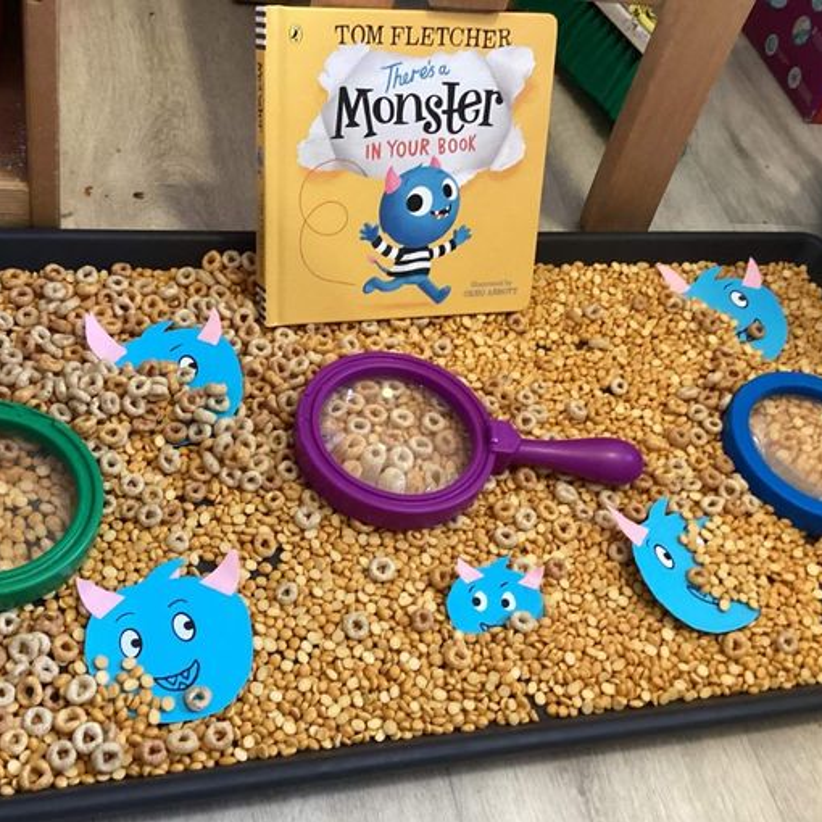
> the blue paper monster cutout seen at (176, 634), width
Approx. 9 centimeters.
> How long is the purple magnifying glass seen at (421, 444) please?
Approx. 18 centimeters.
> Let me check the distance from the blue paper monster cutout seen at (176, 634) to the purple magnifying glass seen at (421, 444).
Approx. 17 centimeters.
